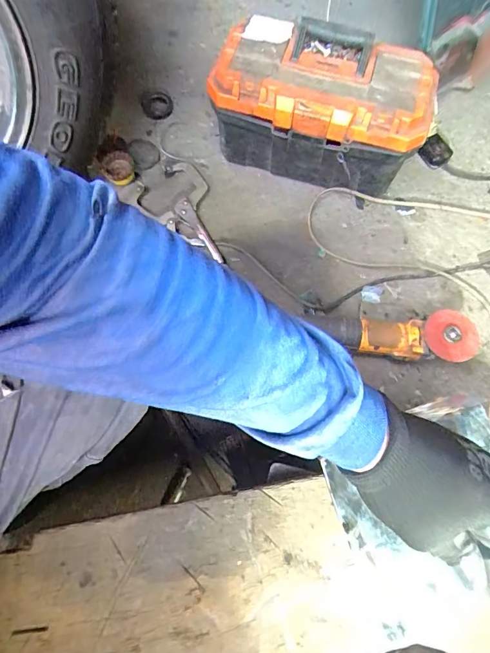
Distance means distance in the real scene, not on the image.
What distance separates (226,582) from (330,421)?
0.21 meters

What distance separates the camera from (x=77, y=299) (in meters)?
0.20

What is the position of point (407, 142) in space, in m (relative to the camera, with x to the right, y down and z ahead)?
(0.276, -0.312, 0.669)

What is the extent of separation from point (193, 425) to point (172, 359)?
452mm

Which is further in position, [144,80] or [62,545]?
[144,80]

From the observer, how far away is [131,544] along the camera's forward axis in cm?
36.0

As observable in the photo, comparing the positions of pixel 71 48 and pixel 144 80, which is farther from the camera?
pixel 144 80

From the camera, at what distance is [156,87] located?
924 millimetres

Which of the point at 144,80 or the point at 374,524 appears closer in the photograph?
the point at 374,524

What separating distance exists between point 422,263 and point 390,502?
2.018ft

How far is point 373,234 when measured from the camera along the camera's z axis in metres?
0.81

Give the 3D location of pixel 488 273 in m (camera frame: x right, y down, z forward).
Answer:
(0.483, -0.106, 0.783)

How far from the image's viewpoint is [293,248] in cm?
77.8

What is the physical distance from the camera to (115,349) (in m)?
0.22

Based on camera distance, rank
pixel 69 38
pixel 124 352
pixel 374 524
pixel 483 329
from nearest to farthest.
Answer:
pixel 124 352 → pixel 374 524 → pixel 69 38 → pixel 483 329

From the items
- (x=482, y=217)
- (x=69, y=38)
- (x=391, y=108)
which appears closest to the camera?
(x=69, y=38)

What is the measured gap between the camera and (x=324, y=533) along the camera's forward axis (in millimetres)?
363

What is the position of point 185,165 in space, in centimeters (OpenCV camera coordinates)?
(-12.7, -34.2, 83.9)

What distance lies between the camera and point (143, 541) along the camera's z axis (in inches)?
14.19

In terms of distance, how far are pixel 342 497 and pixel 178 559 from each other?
0.519ft

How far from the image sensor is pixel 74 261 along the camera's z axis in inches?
7.40

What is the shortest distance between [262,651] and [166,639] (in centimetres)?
8.2

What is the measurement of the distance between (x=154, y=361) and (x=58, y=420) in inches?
4.68
